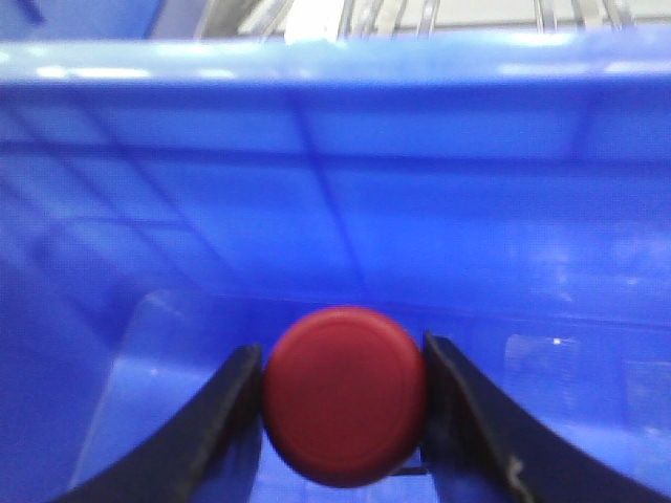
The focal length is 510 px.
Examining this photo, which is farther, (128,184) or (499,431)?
(128,184)

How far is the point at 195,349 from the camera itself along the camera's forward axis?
10.31 inches

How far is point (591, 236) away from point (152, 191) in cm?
14.9

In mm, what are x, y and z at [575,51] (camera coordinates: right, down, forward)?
(51, -41, 113)

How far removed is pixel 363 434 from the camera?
0.10 metres

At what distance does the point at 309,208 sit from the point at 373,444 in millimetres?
90

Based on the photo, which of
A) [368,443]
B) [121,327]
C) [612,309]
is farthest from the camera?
[121,327]

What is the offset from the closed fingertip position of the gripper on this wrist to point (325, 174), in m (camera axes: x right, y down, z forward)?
(-0.005, -0.052, 0.039)

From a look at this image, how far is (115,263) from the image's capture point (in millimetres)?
250

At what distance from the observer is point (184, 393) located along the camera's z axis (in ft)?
0.82

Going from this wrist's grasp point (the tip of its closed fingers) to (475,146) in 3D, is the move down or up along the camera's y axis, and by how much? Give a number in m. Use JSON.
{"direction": "up", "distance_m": 0.056}

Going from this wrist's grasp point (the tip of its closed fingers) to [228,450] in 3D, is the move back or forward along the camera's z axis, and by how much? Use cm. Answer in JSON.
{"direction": "back", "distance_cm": 3.4}

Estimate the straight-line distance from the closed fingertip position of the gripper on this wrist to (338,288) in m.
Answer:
0.12

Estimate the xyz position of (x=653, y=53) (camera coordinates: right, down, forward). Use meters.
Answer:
(0.066, -0.039, 0.109)

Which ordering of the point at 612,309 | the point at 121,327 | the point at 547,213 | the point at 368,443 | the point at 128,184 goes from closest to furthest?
the point at 368,443 → the point at 547,213 → the point at 128,184 → the point at 612,309 → the point at 121,327

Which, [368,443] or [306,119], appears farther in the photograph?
[306,119]

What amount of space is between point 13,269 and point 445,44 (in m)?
0.19

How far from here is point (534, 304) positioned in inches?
8.71

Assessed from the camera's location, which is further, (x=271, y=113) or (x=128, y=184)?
(x=128, y=184)

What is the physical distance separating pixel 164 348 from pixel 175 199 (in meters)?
0.11

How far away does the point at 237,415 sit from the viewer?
9.0cm

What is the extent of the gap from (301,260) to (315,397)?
11.4 cm

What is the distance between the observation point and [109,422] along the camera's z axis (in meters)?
0.25

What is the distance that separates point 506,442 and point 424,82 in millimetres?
79

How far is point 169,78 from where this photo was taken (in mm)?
132

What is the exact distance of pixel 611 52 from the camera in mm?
111

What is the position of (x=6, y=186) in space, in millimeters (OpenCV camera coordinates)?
(-124, -20, 192)
